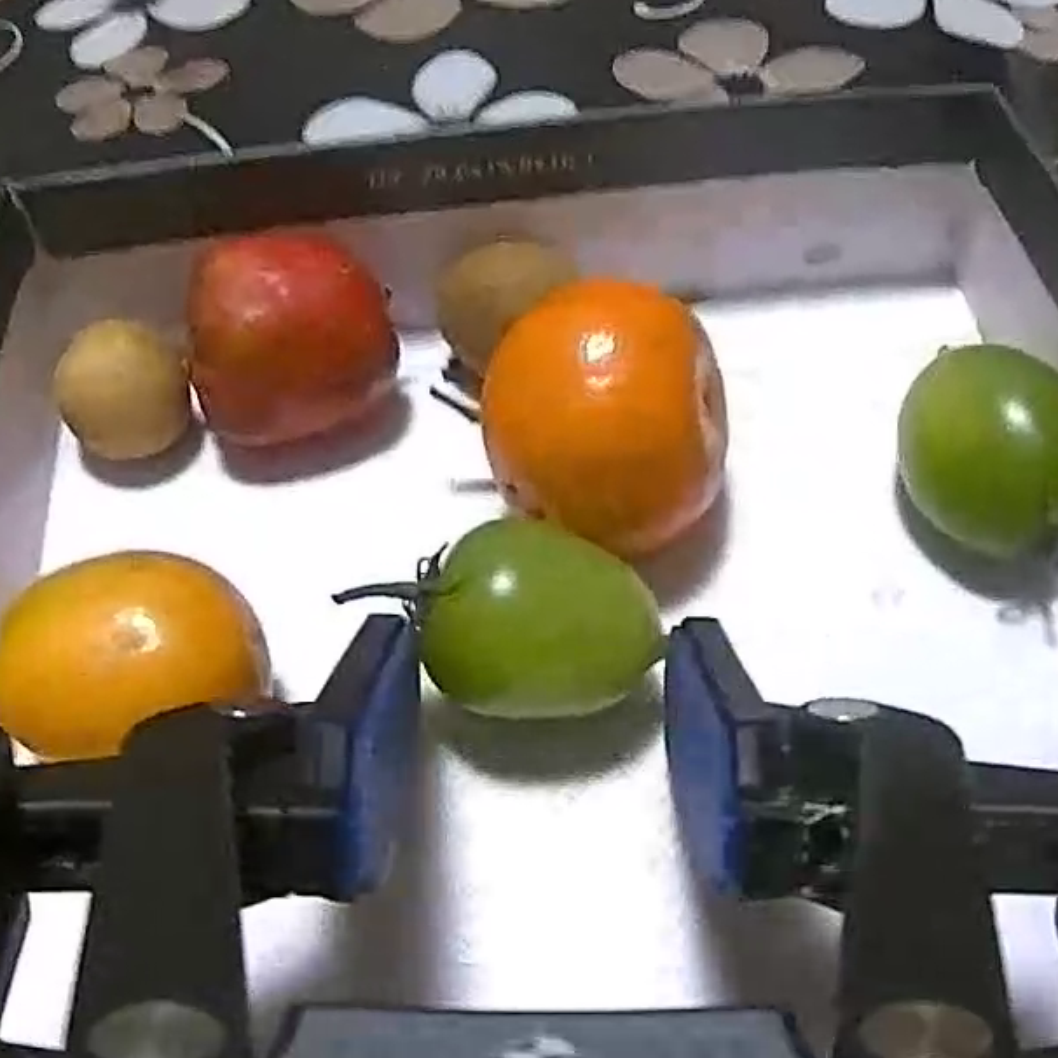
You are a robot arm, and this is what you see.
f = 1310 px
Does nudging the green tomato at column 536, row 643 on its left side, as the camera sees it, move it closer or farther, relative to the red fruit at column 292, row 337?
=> farther
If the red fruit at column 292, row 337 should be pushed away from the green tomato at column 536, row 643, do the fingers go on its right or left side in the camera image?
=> right
